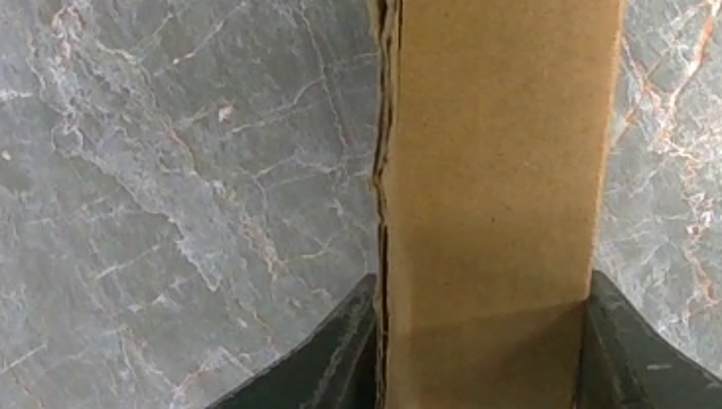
How much distance separates the camera from the point at (600, 307)?
0.117 metres from the camera.
How far is the point at (356, 87) to the point at (58, 267)?
My estimate is 0.120 metres.
Tell me how far into the scene the point at (58, 267) sits, measured from the camera.
It's 0.298 metres away.
How far is the point at (277, 117) from where the picture was taken?
0.263 metres or so.
